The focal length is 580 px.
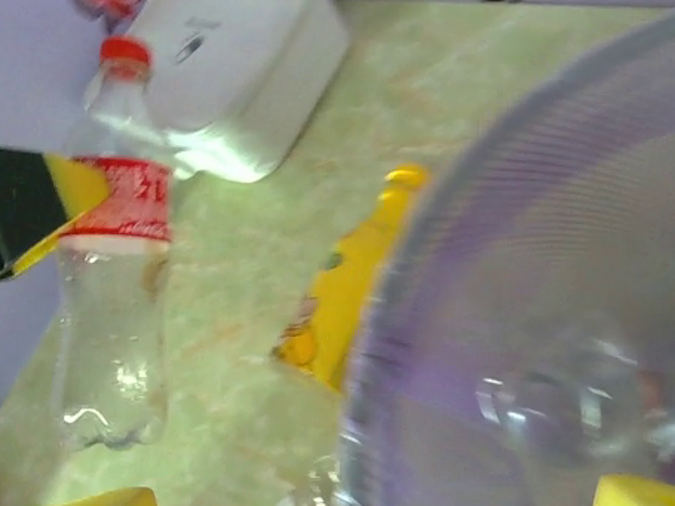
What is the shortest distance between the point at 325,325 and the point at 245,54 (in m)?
0.314

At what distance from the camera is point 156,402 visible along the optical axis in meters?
0.335

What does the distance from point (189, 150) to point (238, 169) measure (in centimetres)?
5.3

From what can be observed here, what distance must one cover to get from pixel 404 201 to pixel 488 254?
0.289 metres

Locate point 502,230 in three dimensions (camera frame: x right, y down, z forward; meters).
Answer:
(0.058, -0.008, 0.203)

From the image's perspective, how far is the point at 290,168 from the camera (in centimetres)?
62.8

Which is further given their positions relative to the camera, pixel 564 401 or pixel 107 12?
pixel 107 12

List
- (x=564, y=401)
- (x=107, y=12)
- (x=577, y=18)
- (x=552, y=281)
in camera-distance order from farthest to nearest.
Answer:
(x=107, y=12) > (x=577, y=18) > (x=552, y=281) > (x=564, y=401)

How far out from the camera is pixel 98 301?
0.325 metres

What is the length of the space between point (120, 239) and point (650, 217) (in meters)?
0.268

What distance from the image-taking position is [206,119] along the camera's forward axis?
575mm

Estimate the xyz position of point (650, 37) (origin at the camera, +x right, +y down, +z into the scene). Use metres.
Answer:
(0.097, -0.066, 0.176)

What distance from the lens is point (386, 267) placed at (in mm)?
181

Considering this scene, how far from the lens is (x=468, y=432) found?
0.202 metres

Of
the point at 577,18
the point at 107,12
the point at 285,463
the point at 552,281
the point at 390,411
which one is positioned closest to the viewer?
the point at 390,411

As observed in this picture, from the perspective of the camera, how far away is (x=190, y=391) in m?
0.554

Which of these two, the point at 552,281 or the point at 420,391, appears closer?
the point at 420,391

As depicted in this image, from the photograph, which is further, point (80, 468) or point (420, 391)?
point (80, 468)

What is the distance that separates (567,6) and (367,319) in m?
0.504

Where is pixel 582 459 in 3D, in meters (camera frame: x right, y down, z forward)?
(0.089, 0.075, 0.201)

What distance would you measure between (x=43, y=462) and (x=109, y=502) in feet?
2.009

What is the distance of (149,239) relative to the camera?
0.336 meters

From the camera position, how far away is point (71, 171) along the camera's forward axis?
306 millimetres
